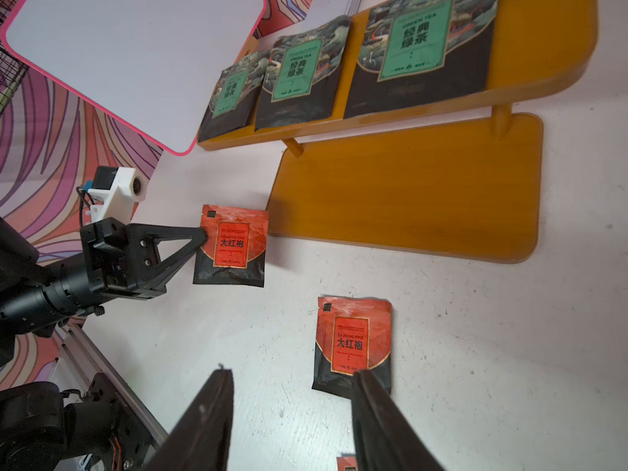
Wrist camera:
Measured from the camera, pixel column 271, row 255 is 36 cm away.
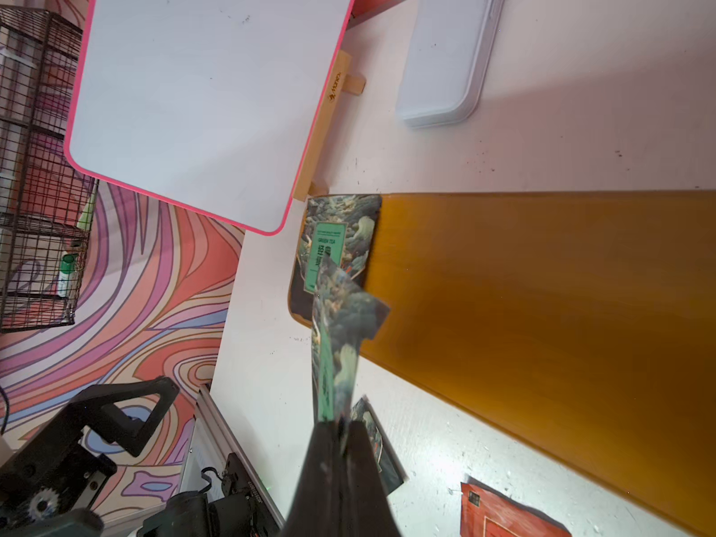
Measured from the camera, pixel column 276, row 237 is 56 cm away.
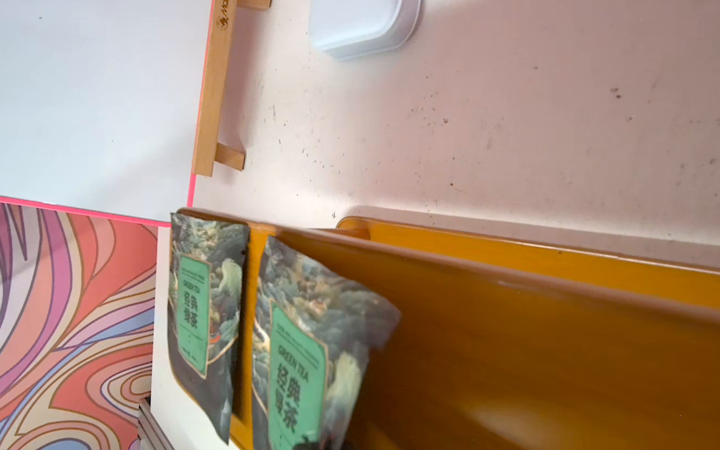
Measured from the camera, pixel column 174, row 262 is 19 cm away.
